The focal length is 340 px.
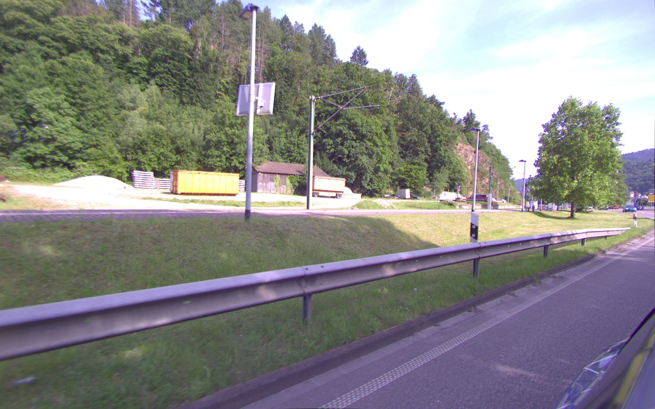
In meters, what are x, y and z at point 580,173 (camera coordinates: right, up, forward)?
(25.15, 2.58, 33.15)

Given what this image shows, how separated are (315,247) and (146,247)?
3.14 m

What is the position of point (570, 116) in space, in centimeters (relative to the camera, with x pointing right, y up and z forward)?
(2433, 801, 3334)

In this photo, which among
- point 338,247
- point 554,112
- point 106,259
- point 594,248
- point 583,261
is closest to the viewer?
point 106,259

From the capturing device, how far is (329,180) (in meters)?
61.1

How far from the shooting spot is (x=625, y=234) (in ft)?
47.6

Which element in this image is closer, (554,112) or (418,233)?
(418,233)

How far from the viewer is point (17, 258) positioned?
4.02 metres

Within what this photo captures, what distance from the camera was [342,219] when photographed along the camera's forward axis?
941 cm

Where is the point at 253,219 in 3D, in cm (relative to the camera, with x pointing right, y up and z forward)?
(-151, -40, 738)

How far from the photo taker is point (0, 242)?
4.16 meters

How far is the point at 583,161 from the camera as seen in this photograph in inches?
1251

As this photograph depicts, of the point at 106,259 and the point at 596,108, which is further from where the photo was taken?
the point at 596,108

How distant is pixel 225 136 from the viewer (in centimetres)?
6684

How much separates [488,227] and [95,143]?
63.5 m

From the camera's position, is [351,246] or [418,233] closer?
[351,246]

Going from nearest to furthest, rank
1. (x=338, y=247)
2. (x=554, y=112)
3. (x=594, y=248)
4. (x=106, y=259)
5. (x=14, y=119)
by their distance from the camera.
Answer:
1. (x=106, y=259)
2. (x=338, y=247)
3. (x=594, y=248)
4. (x=554, y=112)
5. (x=14, y=119)

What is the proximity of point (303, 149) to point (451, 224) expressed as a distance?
209 feet

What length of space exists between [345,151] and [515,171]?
109 ft

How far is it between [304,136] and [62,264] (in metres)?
72.6

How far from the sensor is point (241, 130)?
206 ft

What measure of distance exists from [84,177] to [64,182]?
2243 millimetres

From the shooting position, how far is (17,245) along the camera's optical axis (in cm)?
423
